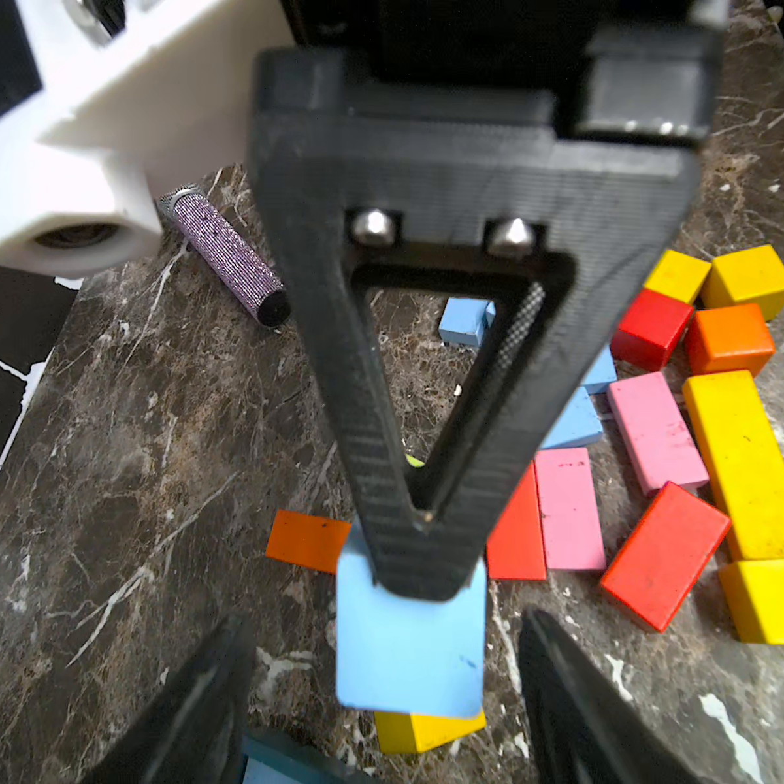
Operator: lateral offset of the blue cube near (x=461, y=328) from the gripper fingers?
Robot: Right 0.058 metres.
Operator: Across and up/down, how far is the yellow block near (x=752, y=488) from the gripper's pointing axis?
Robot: Right 0.182 metres and down 0.052 metres.
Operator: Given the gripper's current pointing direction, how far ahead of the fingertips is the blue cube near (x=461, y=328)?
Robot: About 0.228 metres.
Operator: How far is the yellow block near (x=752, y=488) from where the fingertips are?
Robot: About 0.217 metres.
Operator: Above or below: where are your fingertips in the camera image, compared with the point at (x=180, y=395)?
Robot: Below.
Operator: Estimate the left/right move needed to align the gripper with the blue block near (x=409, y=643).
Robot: Right 0.006 metres.
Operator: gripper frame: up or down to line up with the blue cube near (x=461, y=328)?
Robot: Down.
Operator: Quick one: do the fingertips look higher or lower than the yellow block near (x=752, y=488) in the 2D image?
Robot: Lower.
